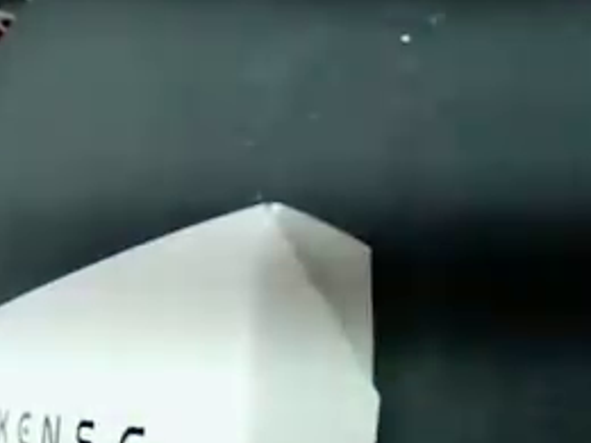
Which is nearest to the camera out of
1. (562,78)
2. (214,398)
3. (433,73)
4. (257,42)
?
(214,398)

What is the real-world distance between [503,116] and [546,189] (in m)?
0.025

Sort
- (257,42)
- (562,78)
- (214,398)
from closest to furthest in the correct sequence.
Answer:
1. (214,398)
2. (562,78)
3. (257,42)

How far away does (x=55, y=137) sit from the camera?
0.324m

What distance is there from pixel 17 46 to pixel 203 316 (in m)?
0.619

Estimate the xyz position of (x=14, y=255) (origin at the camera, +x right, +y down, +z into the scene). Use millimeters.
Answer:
(-208, 14, 315)

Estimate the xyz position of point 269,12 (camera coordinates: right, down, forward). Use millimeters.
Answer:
(-9, -98, 206)

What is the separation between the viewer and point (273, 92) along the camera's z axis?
18.6 cm

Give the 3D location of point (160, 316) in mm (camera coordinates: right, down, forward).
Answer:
(-35, 24, 119)

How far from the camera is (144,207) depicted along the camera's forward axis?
217 mm

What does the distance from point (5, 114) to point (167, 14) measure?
0.308 metres

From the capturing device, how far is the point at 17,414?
0.166 meters

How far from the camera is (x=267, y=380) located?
98mm

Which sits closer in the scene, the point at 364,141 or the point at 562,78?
the point at 562,78

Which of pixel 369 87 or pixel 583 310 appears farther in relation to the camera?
pixel 369 87

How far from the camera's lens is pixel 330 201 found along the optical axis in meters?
0.153

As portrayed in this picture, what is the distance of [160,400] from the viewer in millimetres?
109

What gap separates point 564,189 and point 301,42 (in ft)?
0.383

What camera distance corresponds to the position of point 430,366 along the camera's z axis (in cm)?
11.7

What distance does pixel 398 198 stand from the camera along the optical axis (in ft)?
0.456

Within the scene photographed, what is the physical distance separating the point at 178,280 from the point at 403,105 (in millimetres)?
88

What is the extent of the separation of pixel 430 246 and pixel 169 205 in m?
0.120

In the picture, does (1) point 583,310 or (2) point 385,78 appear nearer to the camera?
(1) point 583,310
